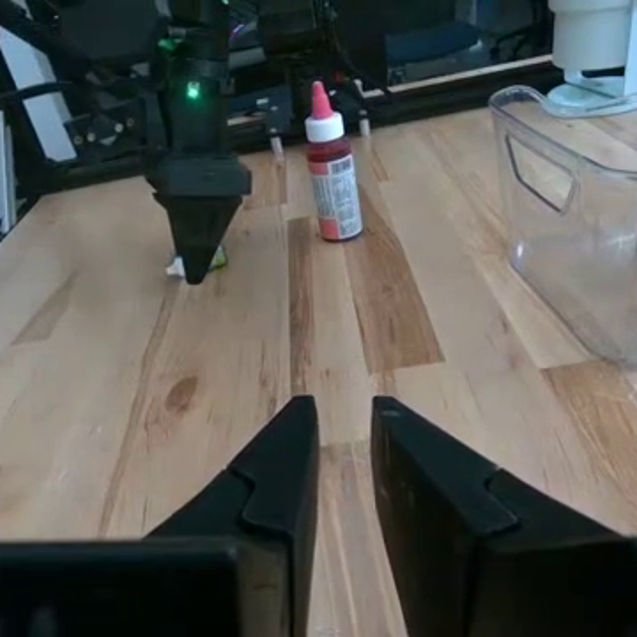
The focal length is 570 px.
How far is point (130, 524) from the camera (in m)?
0.267
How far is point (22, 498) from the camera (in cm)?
29.5
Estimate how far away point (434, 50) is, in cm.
225.6
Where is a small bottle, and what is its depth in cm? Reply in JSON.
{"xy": [330, 147], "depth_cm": 42.7}
